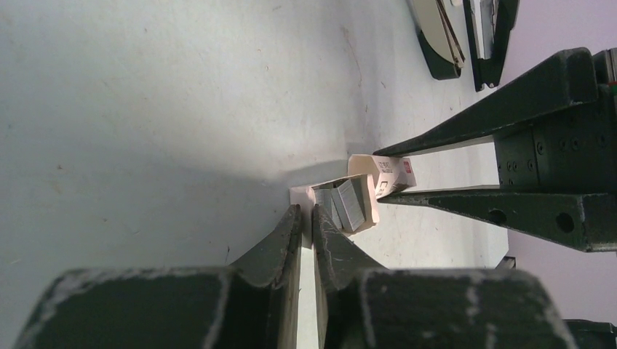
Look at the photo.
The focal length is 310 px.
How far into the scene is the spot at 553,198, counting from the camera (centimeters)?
about 12.5 centimetres
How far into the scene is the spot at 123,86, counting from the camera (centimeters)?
about 9.9 centimetres
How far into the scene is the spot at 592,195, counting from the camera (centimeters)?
about 11.3 centimetres
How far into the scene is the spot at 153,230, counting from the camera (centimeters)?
about 10.4 centimetres
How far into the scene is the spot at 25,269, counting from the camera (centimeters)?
about 7.9 centimetres
